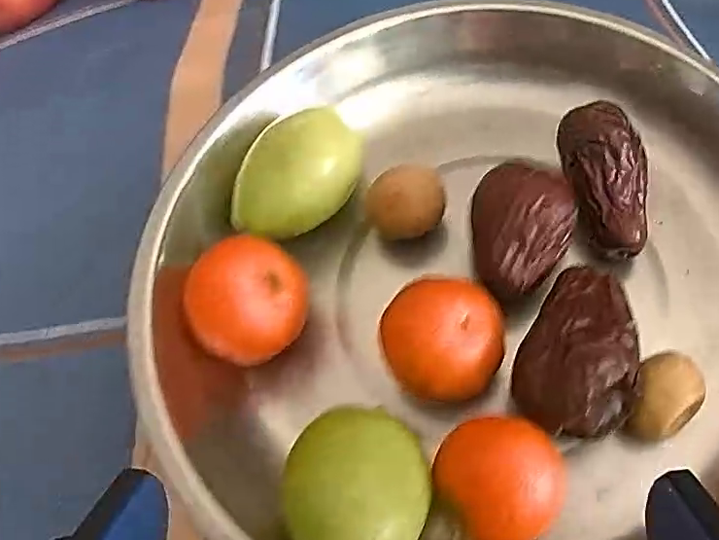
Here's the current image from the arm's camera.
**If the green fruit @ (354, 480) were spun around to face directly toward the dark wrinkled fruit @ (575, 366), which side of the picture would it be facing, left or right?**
right

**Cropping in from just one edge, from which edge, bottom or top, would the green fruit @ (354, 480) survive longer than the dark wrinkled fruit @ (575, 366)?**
top

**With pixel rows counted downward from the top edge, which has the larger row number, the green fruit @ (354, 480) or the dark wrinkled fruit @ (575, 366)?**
the green fruit

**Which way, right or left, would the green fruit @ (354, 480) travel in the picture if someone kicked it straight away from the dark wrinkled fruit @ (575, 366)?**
left

